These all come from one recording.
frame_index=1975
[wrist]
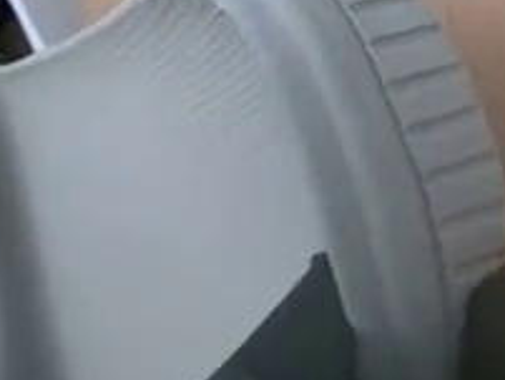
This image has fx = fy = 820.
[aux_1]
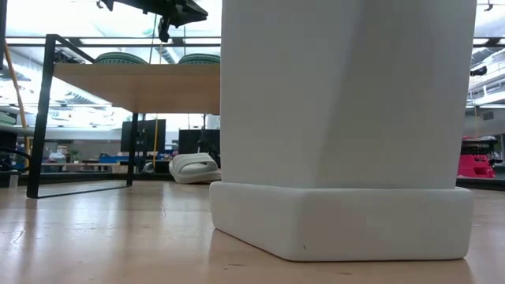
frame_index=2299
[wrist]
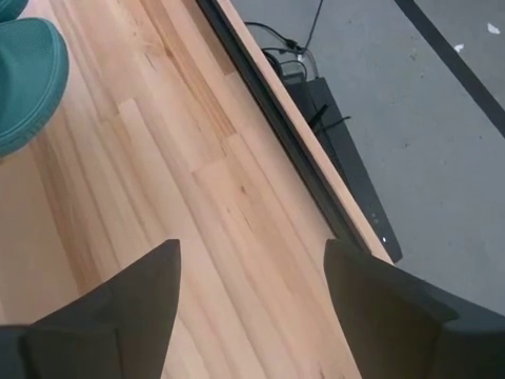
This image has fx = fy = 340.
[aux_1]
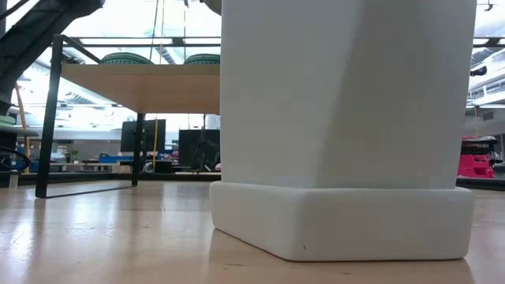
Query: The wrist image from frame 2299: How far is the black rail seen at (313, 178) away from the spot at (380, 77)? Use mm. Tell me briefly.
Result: ~1265 millimeters
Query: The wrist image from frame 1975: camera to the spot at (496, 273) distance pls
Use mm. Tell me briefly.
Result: 97 millimeters from the camera.
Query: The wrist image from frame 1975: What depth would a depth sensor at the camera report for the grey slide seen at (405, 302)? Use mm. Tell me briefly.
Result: 92 millimeters or so.
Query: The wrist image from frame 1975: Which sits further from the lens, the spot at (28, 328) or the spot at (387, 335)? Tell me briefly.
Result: The spot at (28, 328) is farther.
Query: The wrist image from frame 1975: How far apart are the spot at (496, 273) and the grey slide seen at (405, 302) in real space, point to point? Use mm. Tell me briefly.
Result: roughly 13 millimeters
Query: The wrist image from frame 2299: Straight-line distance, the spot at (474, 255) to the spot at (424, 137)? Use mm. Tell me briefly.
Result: The distance is about 472 millimeters.
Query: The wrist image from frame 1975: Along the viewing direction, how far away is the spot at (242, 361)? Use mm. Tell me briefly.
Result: That's 76 millimeters.
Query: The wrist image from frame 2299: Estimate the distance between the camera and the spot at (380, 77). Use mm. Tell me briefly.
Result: Its depth is about 1477 millimeters.
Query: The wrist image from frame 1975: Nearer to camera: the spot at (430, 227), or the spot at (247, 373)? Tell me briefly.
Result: That would be the spot at (247, 373).
